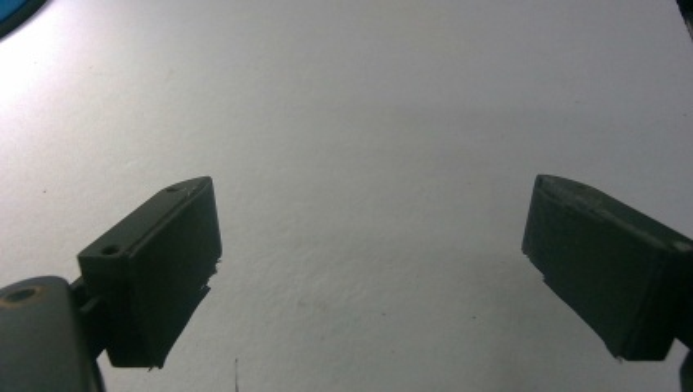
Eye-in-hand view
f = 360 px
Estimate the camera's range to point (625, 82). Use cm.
15.7
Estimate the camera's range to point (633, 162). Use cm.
13.7
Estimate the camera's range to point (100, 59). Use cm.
20.7
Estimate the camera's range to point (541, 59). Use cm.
17.0
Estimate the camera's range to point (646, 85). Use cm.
15.5
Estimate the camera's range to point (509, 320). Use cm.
11.3
